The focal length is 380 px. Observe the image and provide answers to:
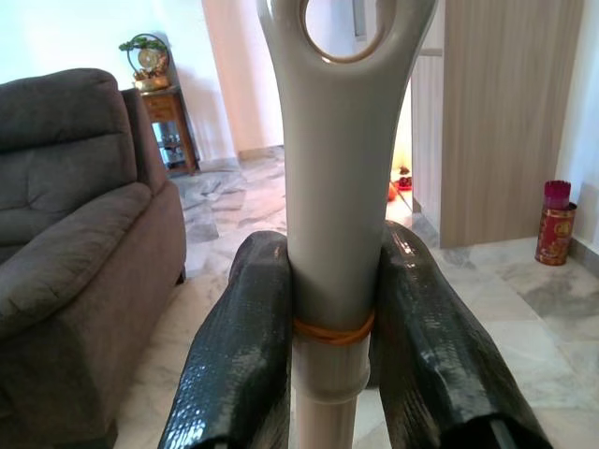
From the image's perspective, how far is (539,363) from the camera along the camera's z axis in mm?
1024

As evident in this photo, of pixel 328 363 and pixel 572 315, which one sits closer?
pixel 328 363

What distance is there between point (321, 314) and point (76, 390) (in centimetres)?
102.3

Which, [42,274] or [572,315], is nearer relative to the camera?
[42,274]

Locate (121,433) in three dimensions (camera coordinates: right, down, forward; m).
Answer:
(-0.481, 0.565, 1.024)

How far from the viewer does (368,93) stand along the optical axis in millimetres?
61

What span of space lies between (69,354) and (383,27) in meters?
1.006

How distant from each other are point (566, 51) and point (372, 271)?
1.552m

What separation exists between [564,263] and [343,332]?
1621mm

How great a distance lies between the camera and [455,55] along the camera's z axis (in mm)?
1263

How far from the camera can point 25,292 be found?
0.805 meters

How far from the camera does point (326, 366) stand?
0.090 meters

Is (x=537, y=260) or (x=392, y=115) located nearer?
(x=392, y=115)

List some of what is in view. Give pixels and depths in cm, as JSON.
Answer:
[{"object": "grey broom handle", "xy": [335, 177], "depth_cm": 6.7}]

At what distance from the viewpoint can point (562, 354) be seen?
1.038 meters

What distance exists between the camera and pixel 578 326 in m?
1.116

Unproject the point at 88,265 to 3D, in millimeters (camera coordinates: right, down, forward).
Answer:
(-497, 99, 893)

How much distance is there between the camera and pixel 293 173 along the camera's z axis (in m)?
0.072
